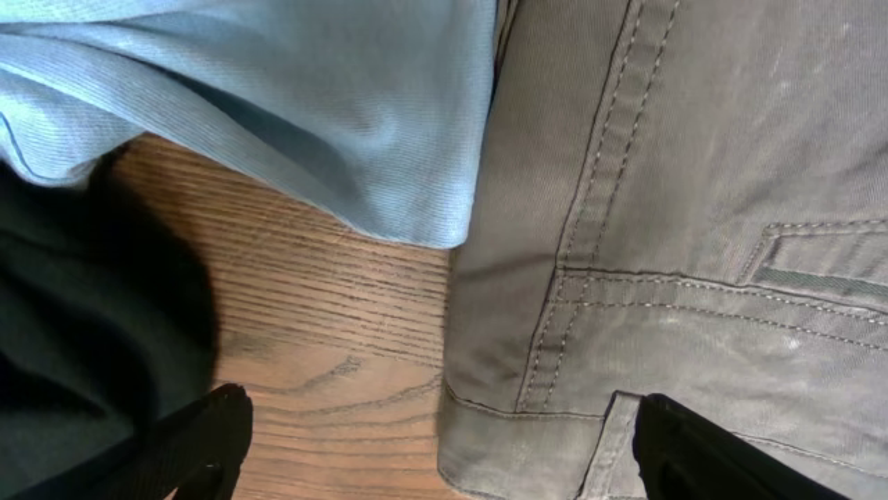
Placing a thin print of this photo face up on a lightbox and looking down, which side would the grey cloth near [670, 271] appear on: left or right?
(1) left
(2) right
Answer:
(2)
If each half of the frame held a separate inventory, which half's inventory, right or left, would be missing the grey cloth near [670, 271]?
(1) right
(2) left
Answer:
(2)
